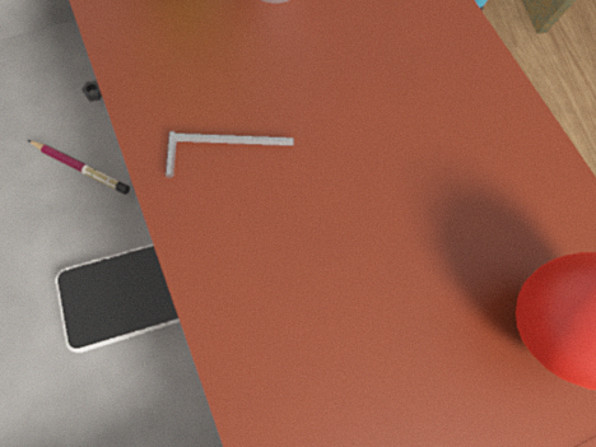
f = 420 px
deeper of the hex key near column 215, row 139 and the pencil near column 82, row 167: The pencil
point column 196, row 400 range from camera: 12.7 in
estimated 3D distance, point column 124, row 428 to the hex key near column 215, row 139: 9.0 in
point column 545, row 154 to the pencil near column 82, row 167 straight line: 14.1 in
